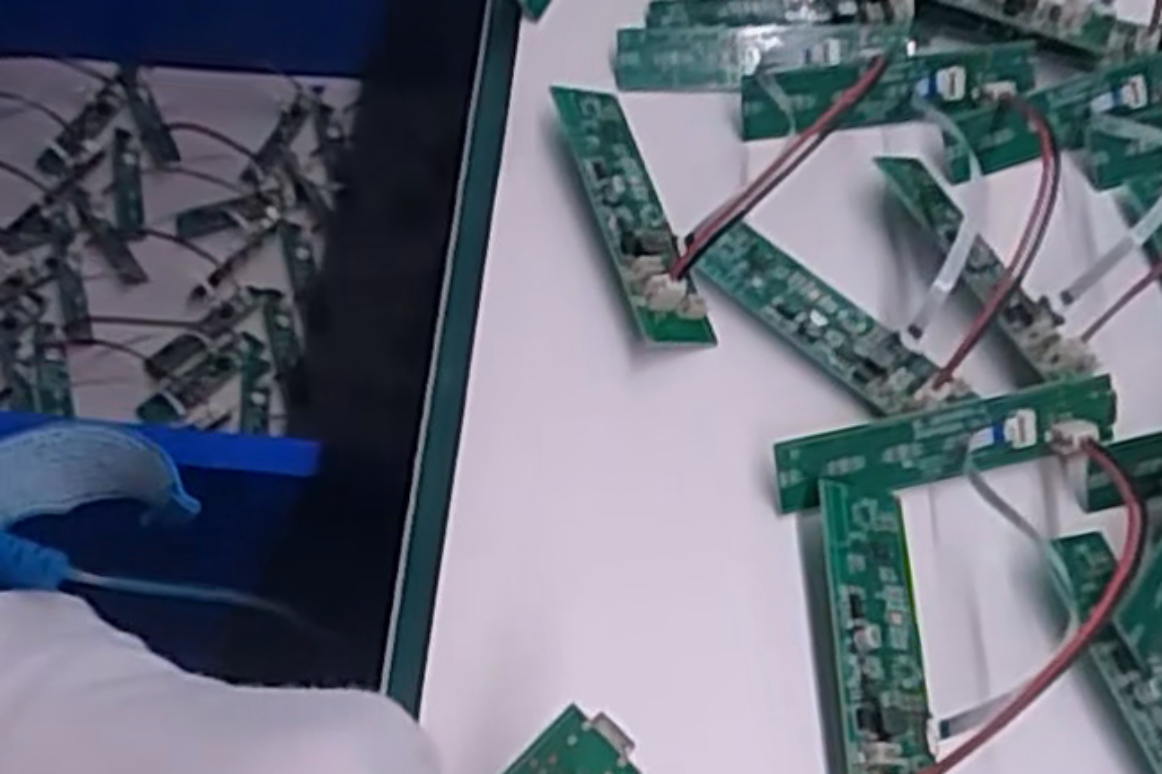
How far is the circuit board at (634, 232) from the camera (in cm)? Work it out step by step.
Opposite edges: (573, 87), (681, 345)
Real size ≈ 7.3 cm
Size in pixels = √((681 - 573)² + (345 - 87)²) = 280 px
Focal length ≈ 1210 px
Distance = focal length · real size / size in pixels = 1210 · 7.3 / 280 = 31.5 cm
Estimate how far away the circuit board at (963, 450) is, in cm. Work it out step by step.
Opposite edges: (776, 480), (1115, 401)
Real size ≈ 8.1 cm
Size in pixels = √((1115 - 776)² + (480 - 401)²) = 348 px
Distance = focal length · real size / size in pixels = 1210 · 8.1 / 348 = 28.2 cm
